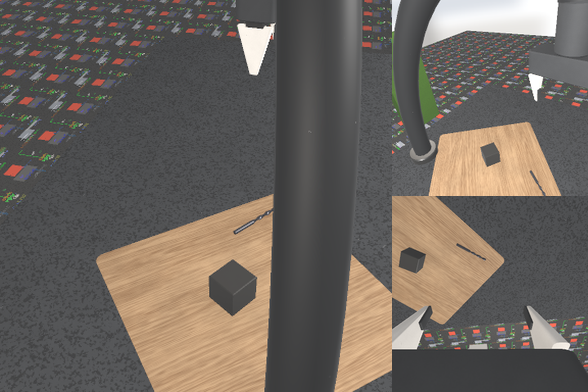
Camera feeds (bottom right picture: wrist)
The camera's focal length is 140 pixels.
To line up with the block, the gripper must shift left.
To line the gripper up with the drill bit, it needs to move 3.7 cm to the left.
Along where the gripper points, the separation between its tips and the block is 21.6 cm.
